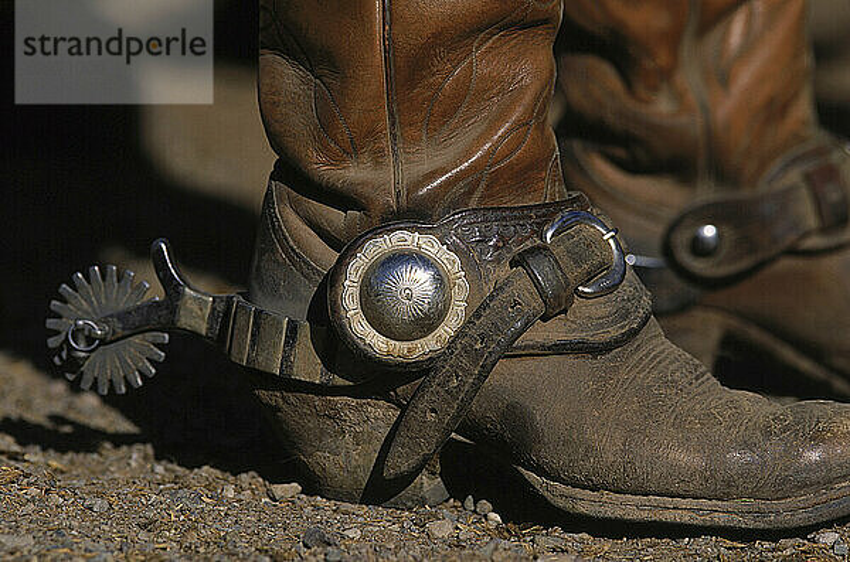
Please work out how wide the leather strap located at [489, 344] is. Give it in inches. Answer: Looks like 0.9 inches.
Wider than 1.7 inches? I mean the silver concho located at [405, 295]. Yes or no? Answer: Yes
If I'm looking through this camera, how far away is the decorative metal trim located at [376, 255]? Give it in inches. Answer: 30.8 inches or so.
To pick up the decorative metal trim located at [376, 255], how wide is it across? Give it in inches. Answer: That'd be about 2.2 inches.
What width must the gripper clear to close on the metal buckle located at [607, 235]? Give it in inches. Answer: Probably around 1.6 inches.
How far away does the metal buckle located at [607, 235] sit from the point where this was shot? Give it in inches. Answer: I'd say 32.0 inches.
